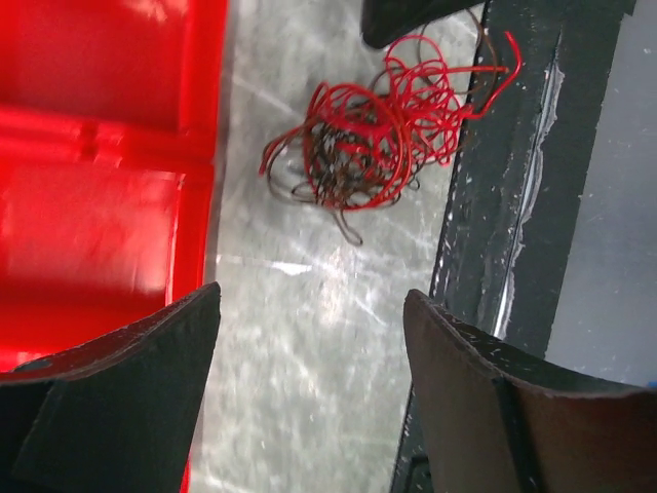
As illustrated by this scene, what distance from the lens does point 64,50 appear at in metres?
0.255

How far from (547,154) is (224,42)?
26.3 cm

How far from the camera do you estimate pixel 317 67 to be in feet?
0.938

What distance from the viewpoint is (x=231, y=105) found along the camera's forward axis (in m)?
0.279

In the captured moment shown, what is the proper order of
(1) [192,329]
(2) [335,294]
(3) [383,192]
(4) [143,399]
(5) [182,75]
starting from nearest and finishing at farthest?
(4) [143,399] → (1) [192,329] → (5) [182,75] → (3) [383,192] → (2) [335,294]

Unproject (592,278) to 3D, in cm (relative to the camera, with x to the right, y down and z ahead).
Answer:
(23.5, 2.6, 35.1)

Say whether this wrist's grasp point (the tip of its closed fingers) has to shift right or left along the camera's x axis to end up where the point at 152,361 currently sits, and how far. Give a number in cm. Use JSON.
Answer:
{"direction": "left", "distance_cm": 3.5}

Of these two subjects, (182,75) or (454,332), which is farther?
(182,75)

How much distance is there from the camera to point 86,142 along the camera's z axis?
0.195 m

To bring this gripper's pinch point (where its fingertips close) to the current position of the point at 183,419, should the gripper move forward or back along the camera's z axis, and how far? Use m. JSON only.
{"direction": "back", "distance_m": 0.036}

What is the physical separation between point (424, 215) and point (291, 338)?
0.143 metres

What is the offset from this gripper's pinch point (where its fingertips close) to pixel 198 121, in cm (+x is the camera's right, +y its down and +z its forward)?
(-7.1, -9.4, 8.9)

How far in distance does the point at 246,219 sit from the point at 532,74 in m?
0.249

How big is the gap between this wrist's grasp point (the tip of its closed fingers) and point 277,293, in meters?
0.161

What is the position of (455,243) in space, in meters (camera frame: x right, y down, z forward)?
(0.104, -0.004, 0.325)

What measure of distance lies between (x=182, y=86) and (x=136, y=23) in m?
0.073

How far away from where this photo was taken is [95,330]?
242 mm

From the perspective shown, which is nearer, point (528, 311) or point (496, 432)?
point (496, 432)

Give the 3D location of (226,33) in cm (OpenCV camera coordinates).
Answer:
(-6.9, -14.7, 27.2)

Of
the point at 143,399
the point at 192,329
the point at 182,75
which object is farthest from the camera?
the point at 182,75

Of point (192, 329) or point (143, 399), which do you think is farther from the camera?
point (192, 329)

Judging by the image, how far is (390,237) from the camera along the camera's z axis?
31.6 cm

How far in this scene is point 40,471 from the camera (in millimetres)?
62

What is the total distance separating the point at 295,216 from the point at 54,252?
0.167 metres

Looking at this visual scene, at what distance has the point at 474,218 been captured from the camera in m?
0.325

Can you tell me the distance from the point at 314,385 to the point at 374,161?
7.19 inches

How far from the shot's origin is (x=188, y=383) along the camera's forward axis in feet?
0.381
